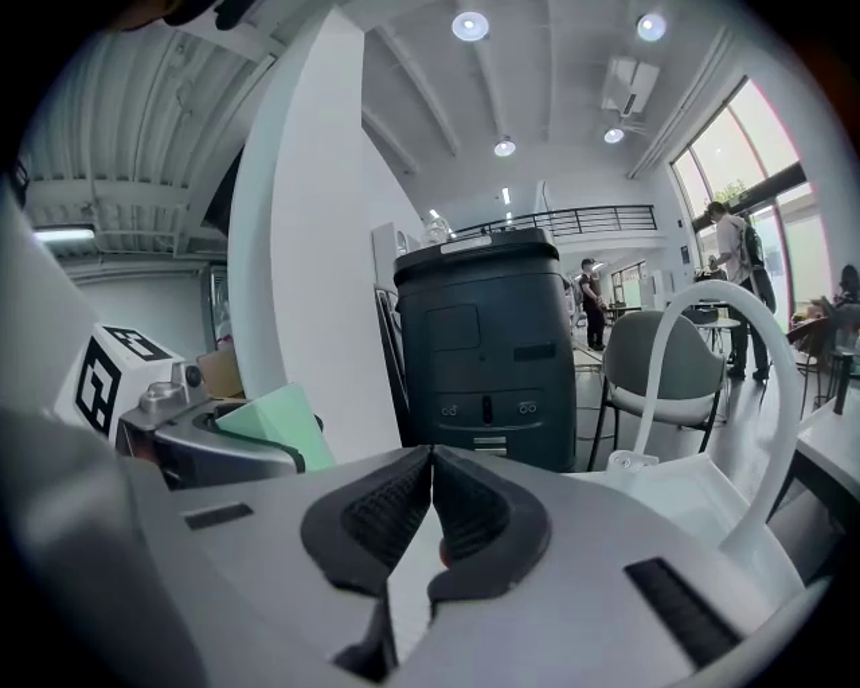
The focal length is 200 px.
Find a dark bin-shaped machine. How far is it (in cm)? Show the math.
Pixel: (488, 352)
Opposite edges: (406, 364), (571, 347)
Size in pixels = √((571 − 406)² + (364 − 347)²) = 166 px
Physical size ≈ 49.3 cm
Depth = focal length × physical size / size in pixels = 200 × 49.3 / 166 = 59.4 cm
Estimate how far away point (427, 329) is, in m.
0.593
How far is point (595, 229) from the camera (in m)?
4.131
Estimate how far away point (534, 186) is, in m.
4.656
